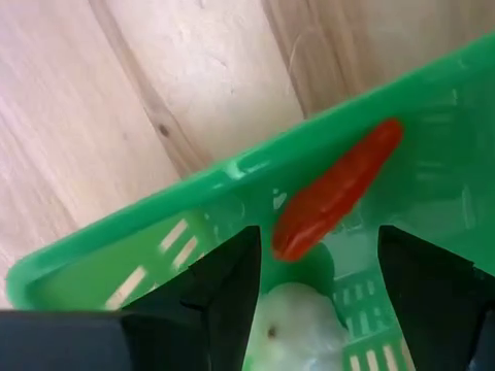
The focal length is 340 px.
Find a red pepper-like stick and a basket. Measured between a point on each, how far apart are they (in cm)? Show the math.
Red pepper-like stick: at (322, 202), depth: about 10.4 cm
Basket: at (494, 184), depth: about 11.3 cm
Difference across the image: about 6.0 cm
Depth difference = 11.3 - 10.4 = 0.9 cm
Total distance = sqrt(difference across the image^2 + depth difference^2) = sqrt(6.0^2 + 0.9^2) = 6.1 cm
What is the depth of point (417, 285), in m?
0.081
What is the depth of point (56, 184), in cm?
11.8
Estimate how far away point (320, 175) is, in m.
0.109
